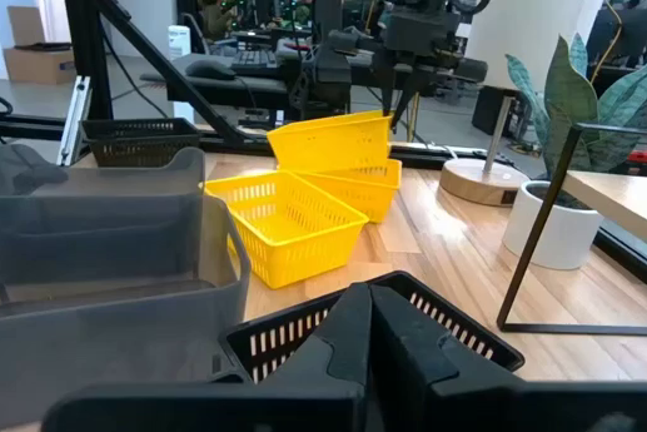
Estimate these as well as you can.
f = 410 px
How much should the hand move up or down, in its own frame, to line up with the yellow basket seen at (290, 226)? 4.6 inches down.
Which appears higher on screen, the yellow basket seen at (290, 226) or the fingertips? The yellow basket seen at (290, 226).
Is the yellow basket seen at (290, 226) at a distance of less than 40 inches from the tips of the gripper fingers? Yes.
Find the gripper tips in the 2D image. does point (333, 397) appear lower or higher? Lower.
